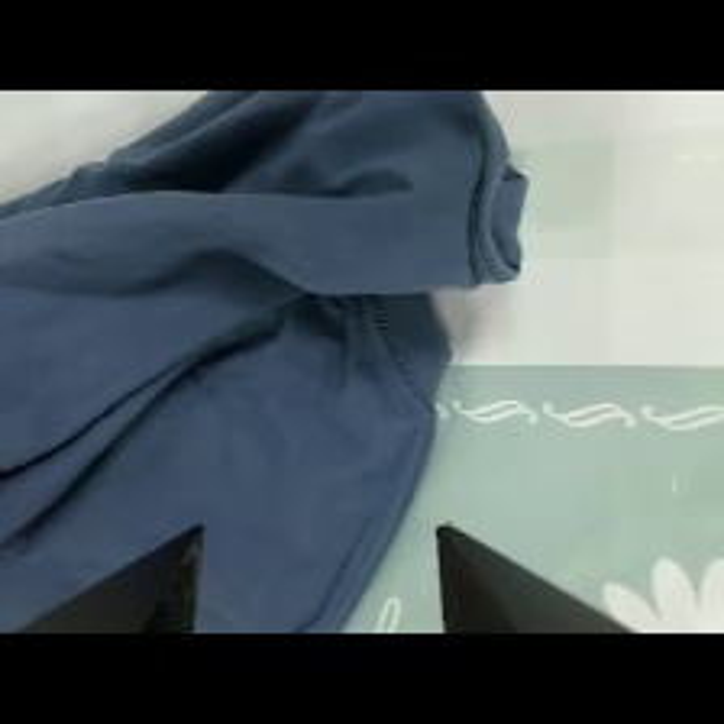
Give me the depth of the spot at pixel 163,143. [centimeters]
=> 30.5
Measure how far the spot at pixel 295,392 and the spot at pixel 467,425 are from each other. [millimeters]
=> 76
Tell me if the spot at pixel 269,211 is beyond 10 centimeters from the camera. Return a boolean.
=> True
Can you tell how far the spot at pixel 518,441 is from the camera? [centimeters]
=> 30.2
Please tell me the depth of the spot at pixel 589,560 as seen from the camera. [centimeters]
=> 30.4
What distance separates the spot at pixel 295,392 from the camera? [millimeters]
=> 328
